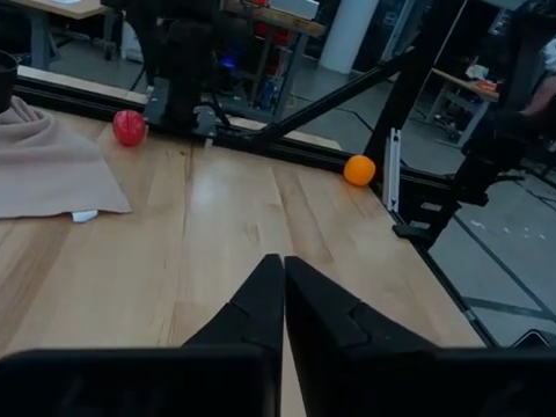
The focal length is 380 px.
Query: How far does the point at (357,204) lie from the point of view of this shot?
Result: 63.5 cm.
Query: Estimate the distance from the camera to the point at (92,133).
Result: 55.5 cm.
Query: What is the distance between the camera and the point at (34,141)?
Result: 44.9 cm.
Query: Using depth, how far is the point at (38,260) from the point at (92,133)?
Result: 29.8 cm.
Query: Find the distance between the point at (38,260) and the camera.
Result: 31.5 cm.
